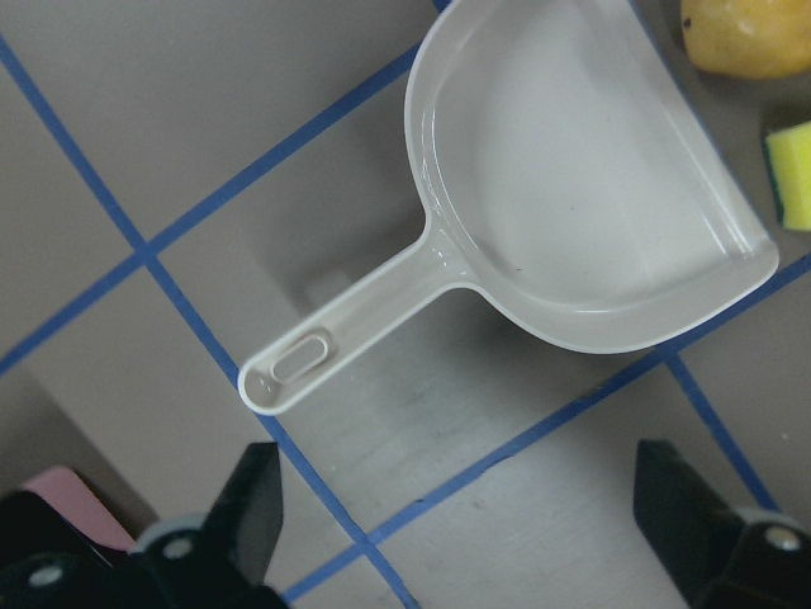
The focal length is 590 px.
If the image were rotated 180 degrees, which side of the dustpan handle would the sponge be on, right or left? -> left
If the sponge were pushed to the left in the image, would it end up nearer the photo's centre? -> yes
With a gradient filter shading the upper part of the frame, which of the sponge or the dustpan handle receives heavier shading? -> the sponge
